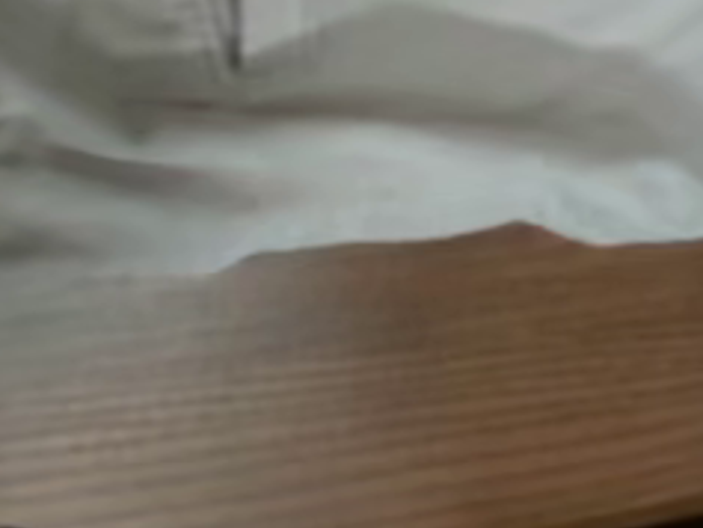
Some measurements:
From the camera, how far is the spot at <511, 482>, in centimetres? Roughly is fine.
29 cm
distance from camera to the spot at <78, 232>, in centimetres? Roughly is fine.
18 cm
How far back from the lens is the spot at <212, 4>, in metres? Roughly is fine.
0.18 m
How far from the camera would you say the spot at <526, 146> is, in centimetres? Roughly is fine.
21 cm
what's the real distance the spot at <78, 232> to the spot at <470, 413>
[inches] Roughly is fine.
5 in
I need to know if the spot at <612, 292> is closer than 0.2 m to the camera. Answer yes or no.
no
